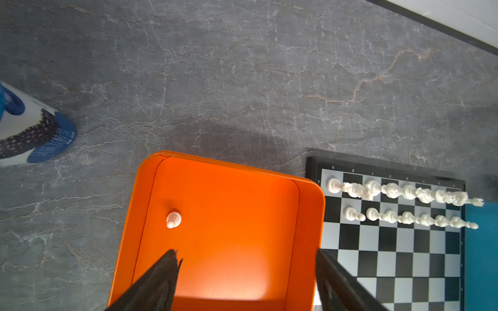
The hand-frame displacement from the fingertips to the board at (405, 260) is 23 cm right, 15 cm down and 10 cm forward.
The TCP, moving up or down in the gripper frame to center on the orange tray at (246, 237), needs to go 9 cm down.
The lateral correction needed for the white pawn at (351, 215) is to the right.
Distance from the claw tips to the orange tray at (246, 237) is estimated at 13 cm.
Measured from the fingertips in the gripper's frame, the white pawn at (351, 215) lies 14 cm right, 8 cm down and 11 cm forward.
